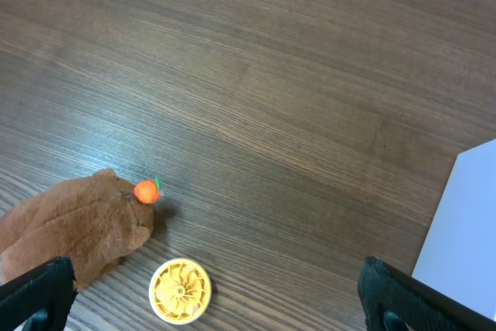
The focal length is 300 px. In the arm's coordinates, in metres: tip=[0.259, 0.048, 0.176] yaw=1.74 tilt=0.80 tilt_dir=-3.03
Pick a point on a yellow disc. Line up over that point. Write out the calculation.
Yellow disc: at (179, 290)
Spot straight below the gripper: (204, 271)
Offset right in the image ≈ -0.020 m
Offset up in the image ≈ -0.015 m
Image right, in the arm's axes = (cos(yaw), sin(yaw)) = (cos(1.74), sin(1.74)) = (-0.168, 0.986)
Image up, in the arm's axes = (-sin(yaw), cos(yaw)) = (-0.986, -0.168)
Move = offset right × image right + offset up × image up = -0.020 × (-0.168, 0.986) + (-0.015) × (-0.986, -0.168) = (0.018, -0.017) m
Target = tip + move = (0.259, 0.048) + (0.018, -0.017) = (0.277, 0.031) m
Length of the move = √(0.018² + (-0.017)²) = 0.025 m
Already lined up (within 0.02 m)? 0.025 ≥ 0.02, so no
